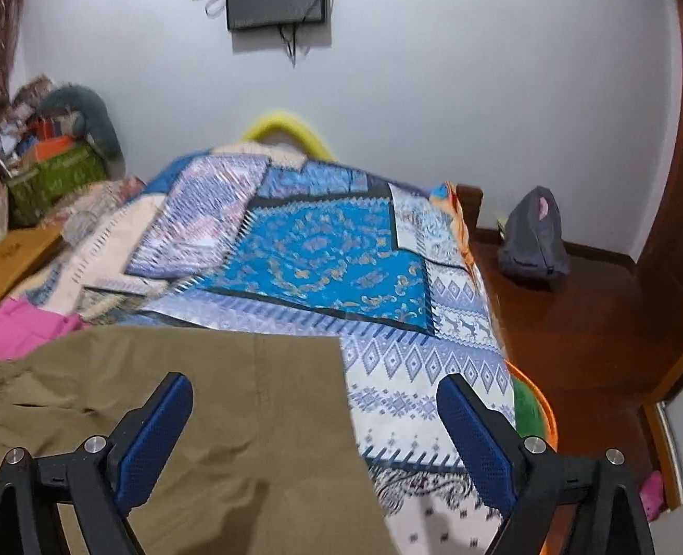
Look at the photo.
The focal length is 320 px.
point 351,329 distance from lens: 12.2 inches
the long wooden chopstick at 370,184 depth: no long wooden chopstick visible
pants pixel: 218,416
